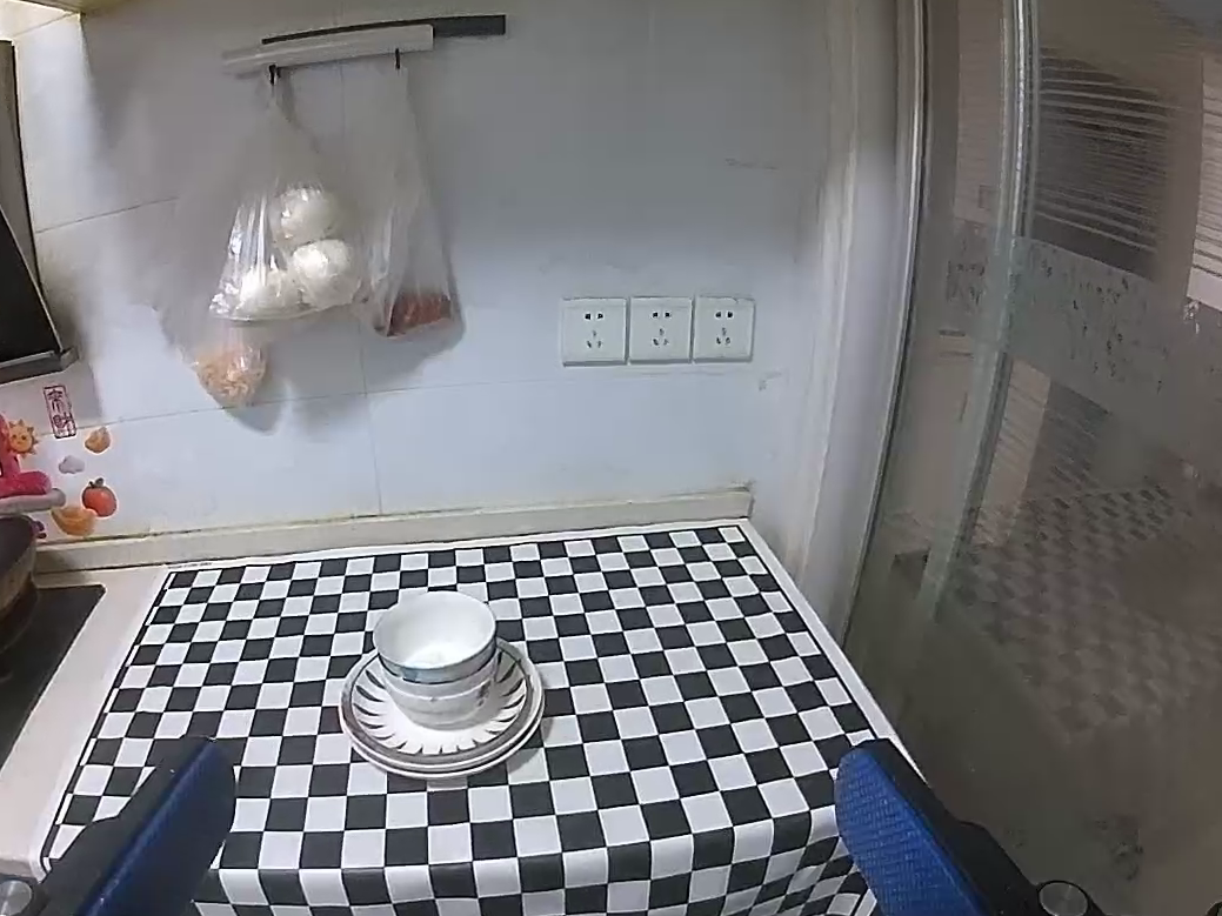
the bowl near (435, 641) width estimate: 11.5 cm
Euclidean the bowl near (435, 641)–the plate near (404, 747): 10.6 cm
